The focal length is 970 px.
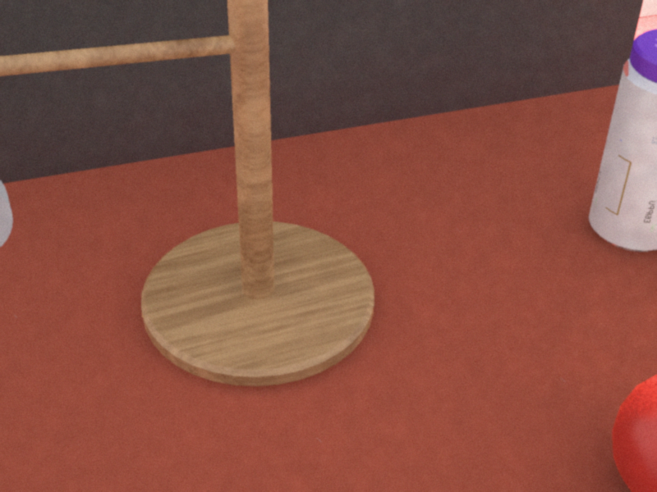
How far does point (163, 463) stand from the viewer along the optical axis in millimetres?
540

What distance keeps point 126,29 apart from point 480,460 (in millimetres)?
459

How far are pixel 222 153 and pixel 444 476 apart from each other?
0.35 meters

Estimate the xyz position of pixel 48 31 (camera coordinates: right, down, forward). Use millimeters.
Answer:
(-223, -171, 768)

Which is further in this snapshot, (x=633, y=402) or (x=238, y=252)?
(x=238, y=252)

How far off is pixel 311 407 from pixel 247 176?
142 millimetres

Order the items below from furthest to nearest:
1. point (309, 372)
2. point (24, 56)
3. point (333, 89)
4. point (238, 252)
point (333, 89) > point (238, 252) > point (309, 372) > point (24, 56)

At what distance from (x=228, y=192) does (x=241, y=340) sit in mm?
179

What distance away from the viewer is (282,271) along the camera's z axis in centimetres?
65.0

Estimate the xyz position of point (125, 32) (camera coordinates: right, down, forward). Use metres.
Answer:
(-0.166, -0.175, 0.789)

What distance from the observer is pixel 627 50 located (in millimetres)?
969

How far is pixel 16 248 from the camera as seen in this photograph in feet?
2.25

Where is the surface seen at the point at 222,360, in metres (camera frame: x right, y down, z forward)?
(-0.064, 0.069, 0.583)

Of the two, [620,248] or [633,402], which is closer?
[633,402]

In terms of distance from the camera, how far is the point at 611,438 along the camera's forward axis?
55.9cm

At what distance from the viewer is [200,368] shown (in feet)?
1.91

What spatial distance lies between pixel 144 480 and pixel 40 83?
1.296 ft

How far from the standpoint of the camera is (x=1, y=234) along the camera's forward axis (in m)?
0.51

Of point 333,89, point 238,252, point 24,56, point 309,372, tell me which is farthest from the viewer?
point 333,89

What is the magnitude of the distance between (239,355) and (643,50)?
32.1 centimetres

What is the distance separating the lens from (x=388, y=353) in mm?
610

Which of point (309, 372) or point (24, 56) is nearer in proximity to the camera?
point (24, 56)

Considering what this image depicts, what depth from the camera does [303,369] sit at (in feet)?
1.91
